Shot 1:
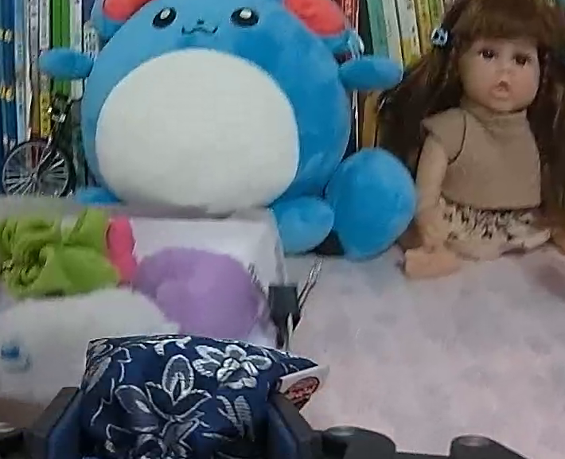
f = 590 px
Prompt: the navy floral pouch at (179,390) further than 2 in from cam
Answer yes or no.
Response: yes

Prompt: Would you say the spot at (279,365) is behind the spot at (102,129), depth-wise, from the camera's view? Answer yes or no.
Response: no

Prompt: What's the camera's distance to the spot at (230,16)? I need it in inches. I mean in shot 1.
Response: 15.7

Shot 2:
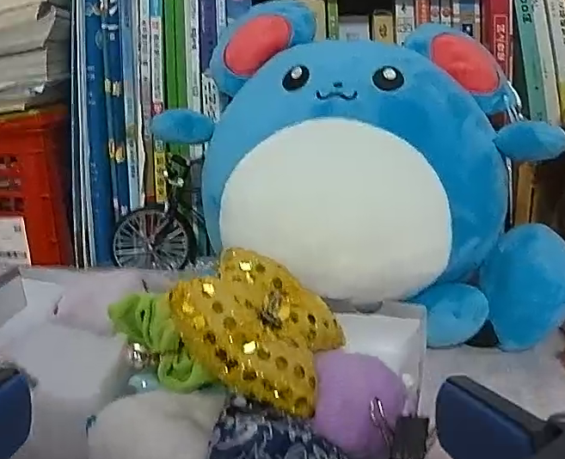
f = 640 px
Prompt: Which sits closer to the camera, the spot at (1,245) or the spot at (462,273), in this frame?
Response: spot at (462,273)

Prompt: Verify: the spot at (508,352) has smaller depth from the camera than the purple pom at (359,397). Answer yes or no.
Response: no

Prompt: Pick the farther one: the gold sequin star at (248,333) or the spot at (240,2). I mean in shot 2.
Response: spot at (240,2)

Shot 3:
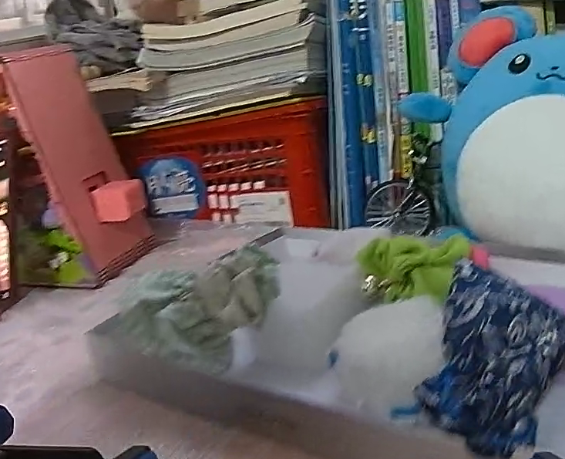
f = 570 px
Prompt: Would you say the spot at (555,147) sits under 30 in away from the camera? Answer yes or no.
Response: yes

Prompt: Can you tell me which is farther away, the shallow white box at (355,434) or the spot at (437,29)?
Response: spot at (437,29)

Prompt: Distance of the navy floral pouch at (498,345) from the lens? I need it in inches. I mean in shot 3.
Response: 9.2

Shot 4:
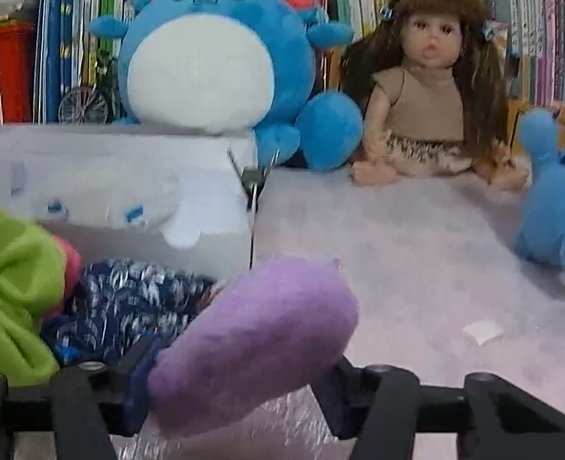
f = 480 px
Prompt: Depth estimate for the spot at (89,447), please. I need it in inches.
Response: 2.4

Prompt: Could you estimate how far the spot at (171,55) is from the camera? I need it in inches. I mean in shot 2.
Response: 19.6

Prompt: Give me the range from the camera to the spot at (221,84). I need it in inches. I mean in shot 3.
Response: 22.2

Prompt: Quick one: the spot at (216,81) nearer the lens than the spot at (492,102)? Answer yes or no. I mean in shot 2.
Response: no

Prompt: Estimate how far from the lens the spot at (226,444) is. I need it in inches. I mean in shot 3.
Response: 11.0

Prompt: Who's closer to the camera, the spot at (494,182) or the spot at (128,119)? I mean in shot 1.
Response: spot at (128,119)

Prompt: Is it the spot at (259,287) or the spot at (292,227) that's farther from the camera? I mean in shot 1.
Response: spot at (292,227)

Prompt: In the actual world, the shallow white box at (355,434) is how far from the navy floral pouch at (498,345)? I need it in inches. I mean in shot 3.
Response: 2.9

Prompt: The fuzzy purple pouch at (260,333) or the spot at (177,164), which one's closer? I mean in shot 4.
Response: fuzzy purple pouch at (260,333)

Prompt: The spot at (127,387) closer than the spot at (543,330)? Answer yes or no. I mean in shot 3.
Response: no

